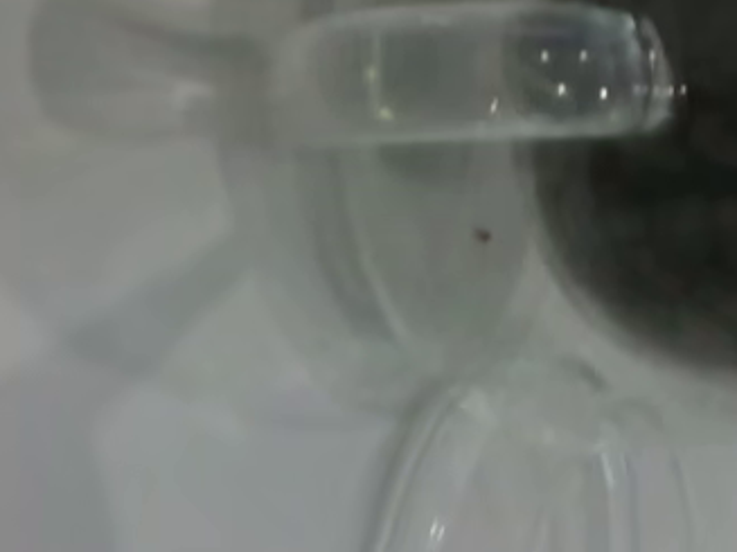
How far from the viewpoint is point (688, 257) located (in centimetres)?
17.3

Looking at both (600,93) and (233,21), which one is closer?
(600,93)

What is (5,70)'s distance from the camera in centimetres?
16.9

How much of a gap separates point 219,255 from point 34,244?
1.26 inches

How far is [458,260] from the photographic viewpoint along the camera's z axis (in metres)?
0.24

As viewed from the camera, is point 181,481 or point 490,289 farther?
point 490,289

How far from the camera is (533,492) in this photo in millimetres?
268

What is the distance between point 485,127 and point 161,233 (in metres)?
0.06

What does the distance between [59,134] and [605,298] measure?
7.5cm

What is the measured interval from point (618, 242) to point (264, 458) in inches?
2.51

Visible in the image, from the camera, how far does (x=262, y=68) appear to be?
203mm

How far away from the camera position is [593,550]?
293mm

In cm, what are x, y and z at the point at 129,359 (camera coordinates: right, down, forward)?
(-3.1, 1.1, 18.5)

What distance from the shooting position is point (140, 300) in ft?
0.61

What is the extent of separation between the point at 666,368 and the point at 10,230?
90mm

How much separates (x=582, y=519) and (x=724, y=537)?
8.1 centimetres

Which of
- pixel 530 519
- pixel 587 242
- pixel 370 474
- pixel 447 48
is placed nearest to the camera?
pixel 447 48

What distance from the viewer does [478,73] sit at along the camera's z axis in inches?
5.80

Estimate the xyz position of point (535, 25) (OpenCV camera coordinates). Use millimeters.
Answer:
(18, -26, 147)

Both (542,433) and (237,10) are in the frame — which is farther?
(542,433)

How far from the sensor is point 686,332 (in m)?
0.18

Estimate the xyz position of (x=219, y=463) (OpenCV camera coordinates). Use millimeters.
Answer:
(-21, 27, 199)

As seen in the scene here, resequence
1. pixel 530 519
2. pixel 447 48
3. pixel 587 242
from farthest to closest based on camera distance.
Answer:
pixel 530 519 > pixel 587 242 > pixel 447 48
